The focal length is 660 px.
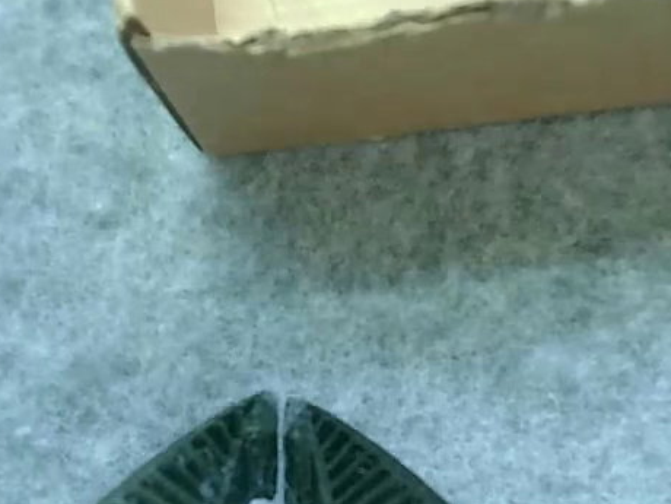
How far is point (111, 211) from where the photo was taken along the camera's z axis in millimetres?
150

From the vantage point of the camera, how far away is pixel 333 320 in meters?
0.14

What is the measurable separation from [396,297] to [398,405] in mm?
23

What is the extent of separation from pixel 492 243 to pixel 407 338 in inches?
1.09

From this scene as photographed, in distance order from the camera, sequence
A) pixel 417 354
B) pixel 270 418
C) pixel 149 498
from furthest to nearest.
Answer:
pixel 417 354
pixel 270 418
pixel 149 498

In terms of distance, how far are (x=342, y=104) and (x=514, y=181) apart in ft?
0.15

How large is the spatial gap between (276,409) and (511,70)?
74 mm

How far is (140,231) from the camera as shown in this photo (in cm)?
14.9

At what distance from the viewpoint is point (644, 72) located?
12.7 centimetres

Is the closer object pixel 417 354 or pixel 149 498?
pixel 149 498

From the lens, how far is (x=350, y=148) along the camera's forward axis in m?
0.15

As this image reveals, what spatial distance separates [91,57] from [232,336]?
0.246ft

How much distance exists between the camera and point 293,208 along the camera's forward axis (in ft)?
0.48

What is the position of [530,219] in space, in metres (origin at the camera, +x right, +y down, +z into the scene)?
(0.042, -0.007, 0.144)

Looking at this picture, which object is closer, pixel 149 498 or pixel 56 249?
pixel 149 498

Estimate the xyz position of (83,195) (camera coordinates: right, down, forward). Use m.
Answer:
(-0.058, -0.013, 0.151)

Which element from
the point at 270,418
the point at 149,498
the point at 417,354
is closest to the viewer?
the point at 149,498

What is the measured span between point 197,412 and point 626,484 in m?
0.09

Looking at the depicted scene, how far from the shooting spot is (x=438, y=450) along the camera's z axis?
0.14 metres

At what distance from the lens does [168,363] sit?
0.14 meters

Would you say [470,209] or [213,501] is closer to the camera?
[213,501]

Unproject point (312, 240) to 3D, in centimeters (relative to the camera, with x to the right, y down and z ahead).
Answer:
(-0.5, -0.3, 14.6)

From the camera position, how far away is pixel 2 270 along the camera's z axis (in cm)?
14.8
